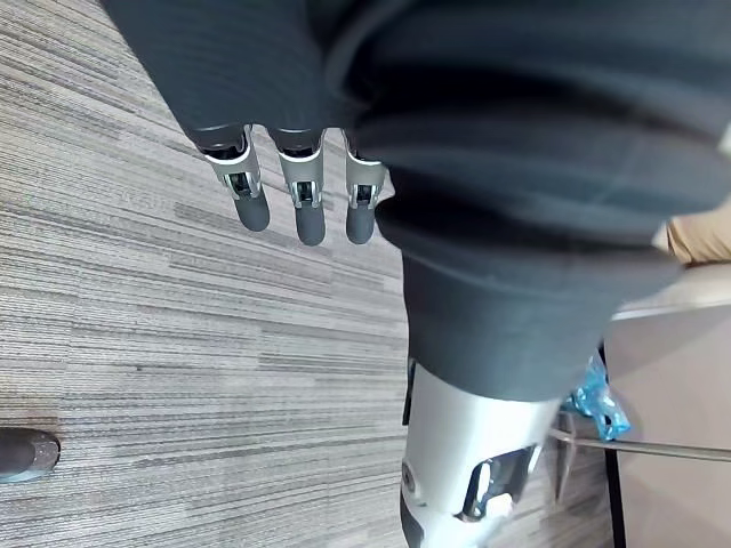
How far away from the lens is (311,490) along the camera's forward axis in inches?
27.21

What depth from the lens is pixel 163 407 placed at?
556 millimetres

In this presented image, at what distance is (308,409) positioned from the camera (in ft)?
2.32

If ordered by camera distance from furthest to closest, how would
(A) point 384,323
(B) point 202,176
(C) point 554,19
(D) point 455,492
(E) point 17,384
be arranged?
(A) point 384,323 → (B) point 202,176 → (E) point 17,384 → (D) point 455,492 → (C) point 554,19

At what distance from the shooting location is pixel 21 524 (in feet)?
1.44

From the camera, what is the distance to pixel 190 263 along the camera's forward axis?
0.60m

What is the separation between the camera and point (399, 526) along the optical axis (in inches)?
31.73

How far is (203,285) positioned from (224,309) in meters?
0.06

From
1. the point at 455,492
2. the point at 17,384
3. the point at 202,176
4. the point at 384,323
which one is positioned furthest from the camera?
the point at 384,323

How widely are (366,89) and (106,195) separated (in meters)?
0.64

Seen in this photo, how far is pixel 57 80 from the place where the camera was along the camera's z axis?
51.4cm

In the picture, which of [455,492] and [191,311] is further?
[191,311]

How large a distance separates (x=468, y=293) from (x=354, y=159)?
8.3 cm

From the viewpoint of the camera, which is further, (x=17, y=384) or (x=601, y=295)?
(x=17, y=384)

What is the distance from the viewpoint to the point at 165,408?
0.56m

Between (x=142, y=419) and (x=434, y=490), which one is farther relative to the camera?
(x=142, y=419)

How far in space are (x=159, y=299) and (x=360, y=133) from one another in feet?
2.00

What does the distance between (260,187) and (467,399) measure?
0.408 feet

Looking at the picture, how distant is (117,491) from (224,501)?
0.16 m

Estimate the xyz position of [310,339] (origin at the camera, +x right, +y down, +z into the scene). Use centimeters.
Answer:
(-13.7, 11.6, 73.0)

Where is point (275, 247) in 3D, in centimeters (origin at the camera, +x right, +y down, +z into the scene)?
(-20.3, -7.7, 70.7)

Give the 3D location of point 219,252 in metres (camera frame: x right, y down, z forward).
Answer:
(-0.285, -0.059, 0.635)

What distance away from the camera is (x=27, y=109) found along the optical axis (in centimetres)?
48.9
